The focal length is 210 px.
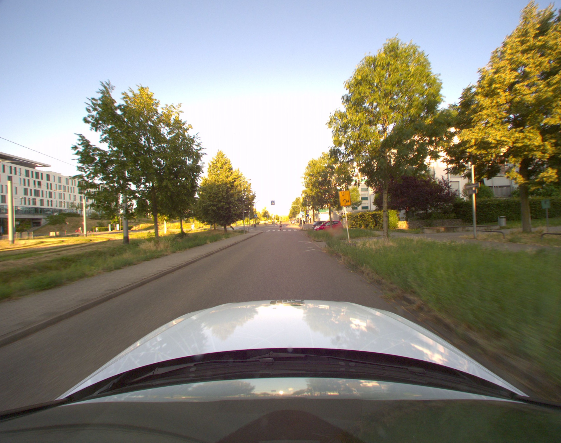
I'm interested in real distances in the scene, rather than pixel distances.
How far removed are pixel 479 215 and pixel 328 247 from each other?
20.9 m

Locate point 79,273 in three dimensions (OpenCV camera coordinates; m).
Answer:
(-5.84, 1.51, 5.99)

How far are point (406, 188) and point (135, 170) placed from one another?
2300 centimetres

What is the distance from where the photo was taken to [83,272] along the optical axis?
6115 mm

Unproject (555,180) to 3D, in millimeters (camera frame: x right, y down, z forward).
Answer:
(11888, -1740, 9214)

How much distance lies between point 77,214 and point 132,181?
95.4 m

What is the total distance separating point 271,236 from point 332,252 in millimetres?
13631

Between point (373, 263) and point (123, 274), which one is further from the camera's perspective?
point (123, 274)

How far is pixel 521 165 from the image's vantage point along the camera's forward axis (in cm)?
1105

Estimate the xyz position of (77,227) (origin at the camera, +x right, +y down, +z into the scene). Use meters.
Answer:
(-69.71, 2.24, 70.60)

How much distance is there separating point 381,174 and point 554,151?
7.79m

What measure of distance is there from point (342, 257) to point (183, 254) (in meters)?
7.12

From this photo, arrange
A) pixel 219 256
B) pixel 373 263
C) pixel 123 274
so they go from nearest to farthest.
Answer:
pixel 373 263 < pixel 123 274 < pixel 219 256

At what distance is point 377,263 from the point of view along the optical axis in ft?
17.2

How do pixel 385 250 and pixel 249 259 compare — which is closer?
pixel 385 250

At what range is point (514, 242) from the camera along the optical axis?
29.1 feet

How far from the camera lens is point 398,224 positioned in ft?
69.1

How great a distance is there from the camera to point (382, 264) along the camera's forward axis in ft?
15.7

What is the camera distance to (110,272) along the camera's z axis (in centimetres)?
656

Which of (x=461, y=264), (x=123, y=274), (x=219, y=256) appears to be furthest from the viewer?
(x=219, y=256)

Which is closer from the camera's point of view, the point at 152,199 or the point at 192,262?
the point at 192,262

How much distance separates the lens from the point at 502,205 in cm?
2119

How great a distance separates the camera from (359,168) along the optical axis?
9.45 meters
